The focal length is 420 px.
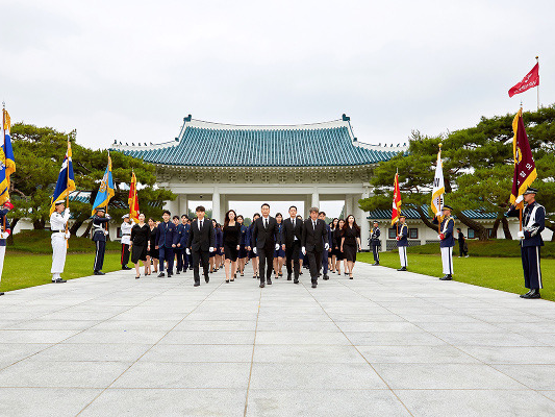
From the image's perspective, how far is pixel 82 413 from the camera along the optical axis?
2.44 meters

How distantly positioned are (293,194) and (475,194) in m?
11.8

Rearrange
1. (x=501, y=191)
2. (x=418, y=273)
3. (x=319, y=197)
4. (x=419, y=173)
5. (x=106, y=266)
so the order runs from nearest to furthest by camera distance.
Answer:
(x=418, y=273)
(x=106, y=266)
(x=501, y=191)
(x=419, y=173)
(x=319, y=197)

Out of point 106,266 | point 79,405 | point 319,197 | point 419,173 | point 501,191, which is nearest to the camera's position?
point 79,405

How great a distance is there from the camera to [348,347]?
13.1ft

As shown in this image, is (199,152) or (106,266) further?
(199,152)

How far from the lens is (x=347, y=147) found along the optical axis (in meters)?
31.0

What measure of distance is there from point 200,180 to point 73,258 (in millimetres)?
10497

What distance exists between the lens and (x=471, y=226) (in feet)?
95.2

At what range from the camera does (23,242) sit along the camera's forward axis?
27295 mm

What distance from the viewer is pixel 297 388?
288 cm

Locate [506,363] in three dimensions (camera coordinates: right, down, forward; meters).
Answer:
(1.87, 1.26, 3.54)

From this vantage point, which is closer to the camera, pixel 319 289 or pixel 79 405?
pixel 79 405

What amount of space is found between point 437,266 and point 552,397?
48.4ft

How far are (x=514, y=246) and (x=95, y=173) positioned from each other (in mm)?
25022

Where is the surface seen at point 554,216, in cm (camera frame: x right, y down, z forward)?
(1498, 42, 2348)

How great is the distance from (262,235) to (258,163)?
19845 mm

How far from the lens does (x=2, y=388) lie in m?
2.80

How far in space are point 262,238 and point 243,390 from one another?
6821 mm

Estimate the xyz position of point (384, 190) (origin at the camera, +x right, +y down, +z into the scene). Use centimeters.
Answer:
(696, -119, 2784)

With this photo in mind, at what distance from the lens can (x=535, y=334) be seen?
4.63 meters

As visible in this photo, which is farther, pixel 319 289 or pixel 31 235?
pixel 31 235

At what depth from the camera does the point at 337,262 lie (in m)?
12.9
